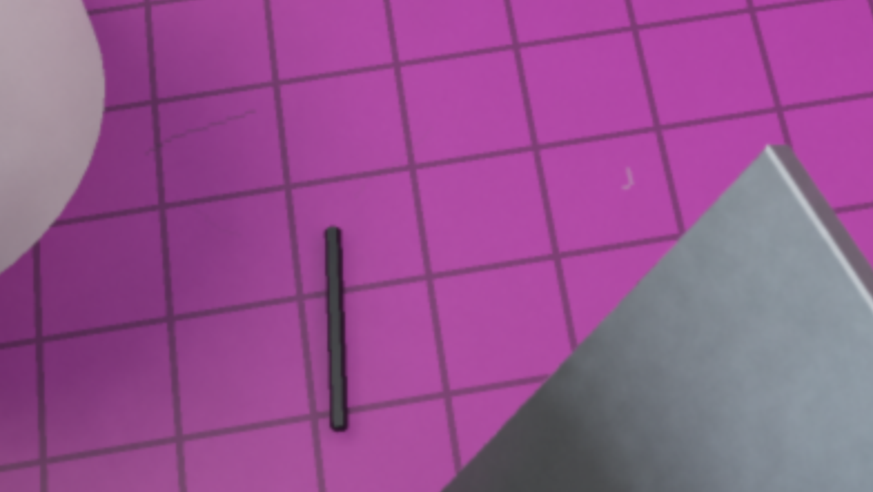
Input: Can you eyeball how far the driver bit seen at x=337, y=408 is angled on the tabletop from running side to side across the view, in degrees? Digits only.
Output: 87
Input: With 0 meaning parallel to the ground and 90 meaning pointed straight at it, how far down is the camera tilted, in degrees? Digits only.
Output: 61
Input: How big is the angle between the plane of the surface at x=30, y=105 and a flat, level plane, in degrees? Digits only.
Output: 88
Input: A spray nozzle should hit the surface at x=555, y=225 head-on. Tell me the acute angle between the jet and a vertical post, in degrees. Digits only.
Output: 0
